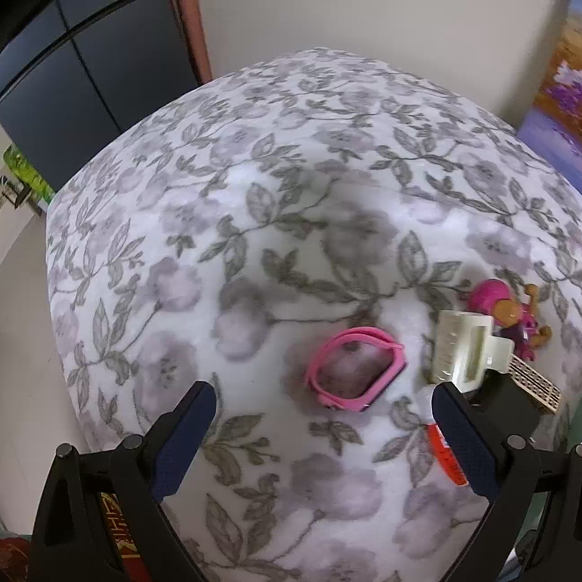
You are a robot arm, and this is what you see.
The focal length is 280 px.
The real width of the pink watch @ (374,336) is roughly 2.5 in.
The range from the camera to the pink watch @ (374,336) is 7.2 in.
